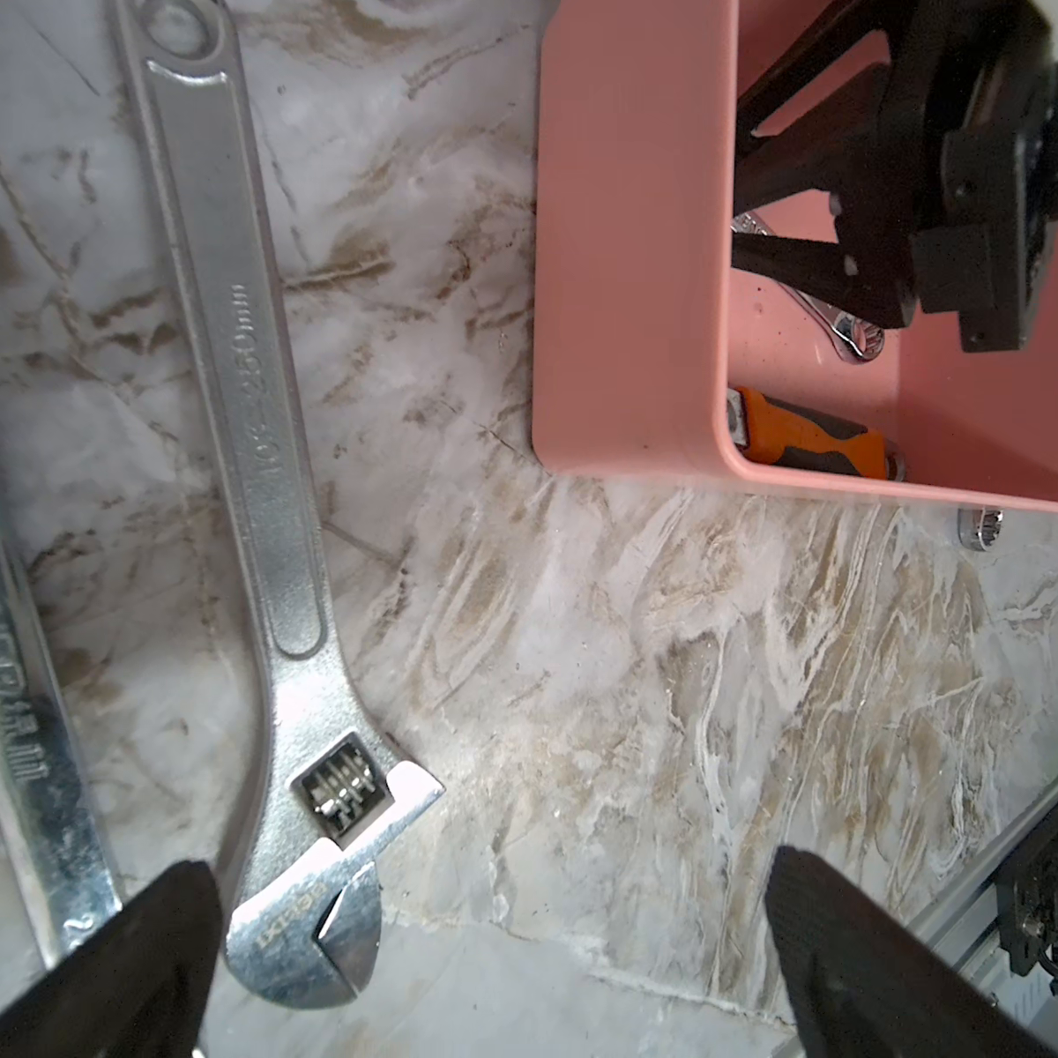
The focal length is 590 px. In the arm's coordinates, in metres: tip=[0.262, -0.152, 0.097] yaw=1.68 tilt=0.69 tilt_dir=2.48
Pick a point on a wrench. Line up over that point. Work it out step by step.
Wrench: at (342, 791)
Where the gripper would land: (358, 751)
Offset right in the picture ≈ -0.004 m
Offset up in the picture ≈ -0.010 m
Picture right, in the arm's axes = (cos(yaw), sin(yaw)) = (cos(1.68), sin(1.68)) = (-0.109, 0.994)
Picture up, in the arm's axes = (-sin(yaw), cos(yaw)) = (-0.994, -0.109)
Move = offset right × picture right + offset up × picture up = -0.004 × (-0.109, 0.994) + (-0.010) × (-0.994, -0.109) = (0.010, -0.003) m
Goal = tip + move = (0.262, -0.152) + (0.010, -0.003) = (0.272, -0.155) m
Length of the move = √(0.010² + (-0.003)²) = 0.010 m
Lined up already (within 0.02 m)? 0.010 < 0.02, so yes
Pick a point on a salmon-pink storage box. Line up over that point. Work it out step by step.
Salmon-pink storage box: at (659, 328)
Where the gripper would land: (358, 751)
Offset right in the picture ≈ 0.054 m
Offset up in the picture ≈ 0.098 m
Picture right, in the arm's axes = (cos(yaw), sin(yaw)) = (cos(1.68), sin(1.68)) = (-0.109, 0.994)
Picture up, in the arm's axes = (-sin(yaw), cos(yaw)) = (-0.994, -0.109)
Move = offset right × picture right + offset up × picture up = 0.054 × (-0.109, 0.994) + 0.098 × (-0.994, -0.109) = (-0.103, 0.043) m
Goal = tip + move = (0.262, -0.152) + (-0.103, 0.043) = (0.159, -0.109) m
Length of the move = √((-0.103)² + 0.043²) = 0.112 m
Lined up already (within 0.02 m)? 0.112 ≥ 0.02, so no
